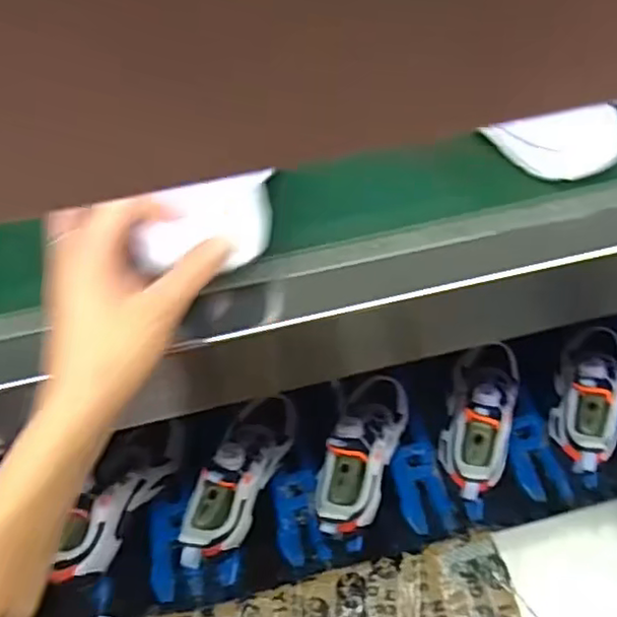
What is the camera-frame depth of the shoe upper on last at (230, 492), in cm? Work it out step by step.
Edge pixels: (278, 394), (191, 568)
Actual size across the view ≈ 21.3 cm
Apparent size = √((278 − 191)² + (568 − 394)²) = 195 px
Focal length ≈ 660 px
Depth = focal length × actual size ÷ apparent size = 660 × 21.3 ÷ 195 = 72.1 cm
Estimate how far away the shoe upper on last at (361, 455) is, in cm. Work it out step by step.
Edge pixels: (385, 375), (331, 535)
Actual size across the view ≈ 18.6 cm
Apparent size = √((385 − 331)² + (535 − 375)²) = 169 px
Depth = focal length × actual size ÷ apparent size = 660 × 18.6 ÷ 169 = 72.6 cm
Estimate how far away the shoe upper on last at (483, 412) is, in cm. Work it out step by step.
Edge pixels: (493, 343), (467, 500)
Actual size across the view ≈ 18.2 cm
Apparent size = √((493 − 467)² + (500 − 343)²) = 159 px
Depth = focal length × actual size ÷ apparent size = 660 × 18.2 ÷ 159 = 75.5 cm
